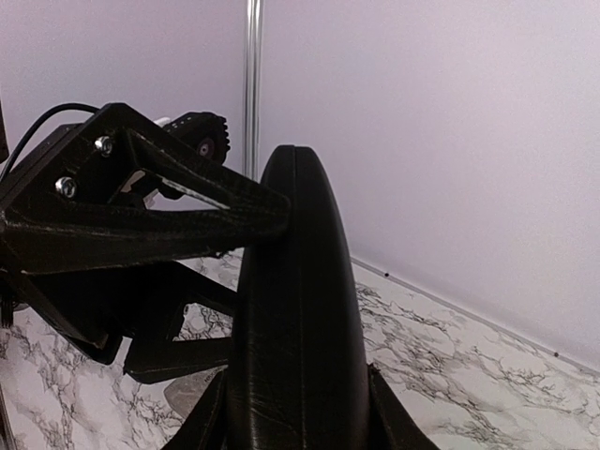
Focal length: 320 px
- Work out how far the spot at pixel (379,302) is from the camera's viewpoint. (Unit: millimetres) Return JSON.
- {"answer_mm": 581}
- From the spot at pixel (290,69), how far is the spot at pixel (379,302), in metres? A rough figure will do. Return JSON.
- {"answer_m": 0.56}
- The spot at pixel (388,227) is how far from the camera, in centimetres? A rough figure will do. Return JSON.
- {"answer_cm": 66}
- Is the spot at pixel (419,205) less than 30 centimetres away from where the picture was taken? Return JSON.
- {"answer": false}
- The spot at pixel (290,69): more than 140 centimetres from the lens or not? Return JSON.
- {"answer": false}
